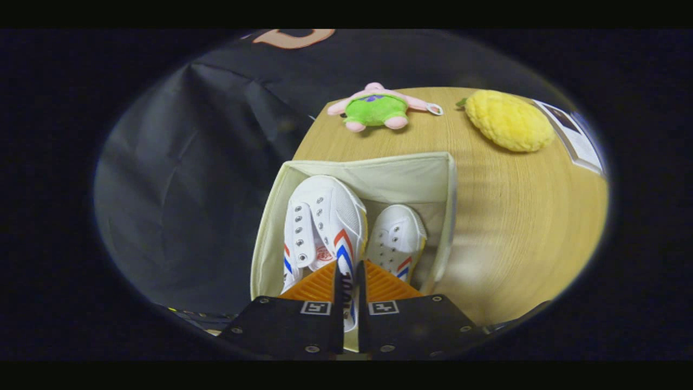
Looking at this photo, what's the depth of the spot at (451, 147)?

Estimated at 27.4 centimeters.

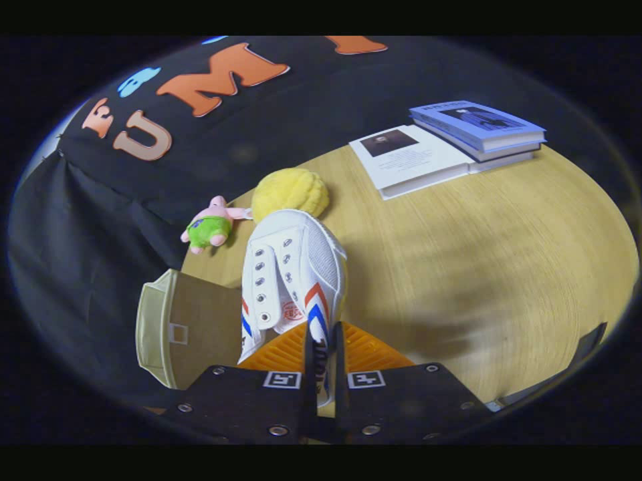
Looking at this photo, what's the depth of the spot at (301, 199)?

Estimated at 35.4 centimeters.

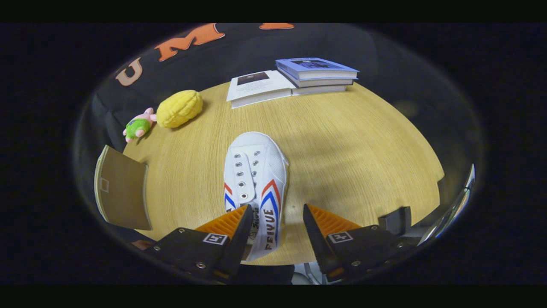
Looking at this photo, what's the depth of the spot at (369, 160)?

Estimated at 20.7 centimeters.

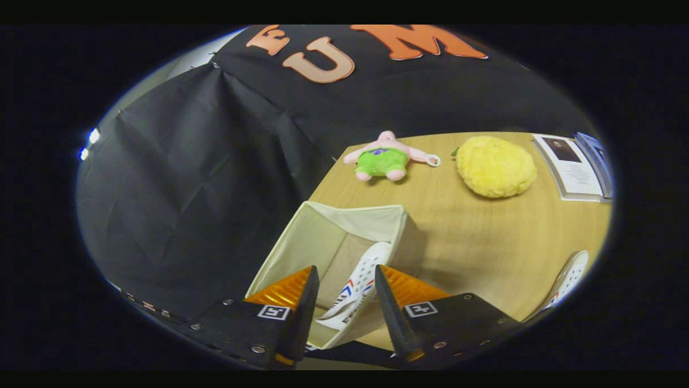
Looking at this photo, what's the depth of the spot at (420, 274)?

Estimated at 31.8 centimeters.

